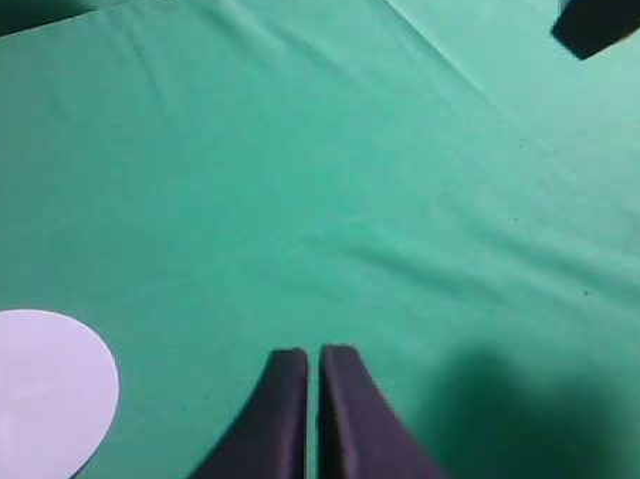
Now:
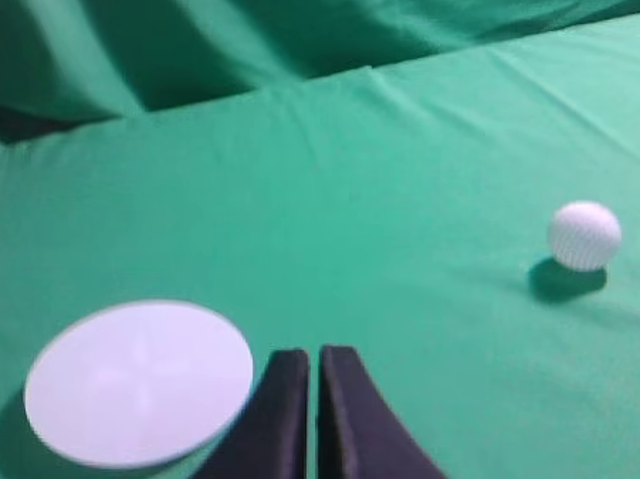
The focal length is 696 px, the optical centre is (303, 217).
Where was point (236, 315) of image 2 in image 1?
[95, 314]
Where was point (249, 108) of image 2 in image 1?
[84, 36]
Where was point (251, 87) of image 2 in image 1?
[86, 7]
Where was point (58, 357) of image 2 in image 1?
out of view
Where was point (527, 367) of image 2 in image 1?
[384, 348]
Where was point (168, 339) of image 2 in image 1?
[23, 354]
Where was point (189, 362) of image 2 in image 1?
[49, 379]
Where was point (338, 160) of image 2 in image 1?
[189, 107]
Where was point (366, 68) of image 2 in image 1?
out of view
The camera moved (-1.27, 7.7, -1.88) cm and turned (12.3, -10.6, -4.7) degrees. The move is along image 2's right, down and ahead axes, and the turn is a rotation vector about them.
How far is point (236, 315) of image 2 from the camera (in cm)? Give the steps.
In image 1: (95, 314)
Lens distortion: small
Without the rotation = (95, 314) rotated by (-12.3, 10.6, 4.7) degrees = (209, 454)
Parallax in y = 454 - 315 = 139 px
Pixels from centre = 454 - 217 = 237 px
Depth = (focal length * move down - pixels from centre * move ahead) / parallax = (696 * 7.7 - 237 * (-1.88)) / 139 = (5359.2 - (-445.56)) / 139 = 5804.76 / 139 = 41.8 cm
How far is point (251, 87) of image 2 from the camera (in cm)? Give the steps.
In image 1: (86, 7)
Lens distortion: small
Without the rotation = (86, 7) rotated by (-12.3, 10.6, 4.7) degrees = (238, 157)
Parallax in y = 157 - 87 = 70 px
Pixels from centre = 157 - 217 = -60 px
Depth = (focal length * move down - pixels from centre * move ahead) / parallax = (696 * 7.7 - (-60) * (-1.88)) / 70 = (5359.2 - 112.8) / 70 = 5246.4 / 70 = 74.9 cm
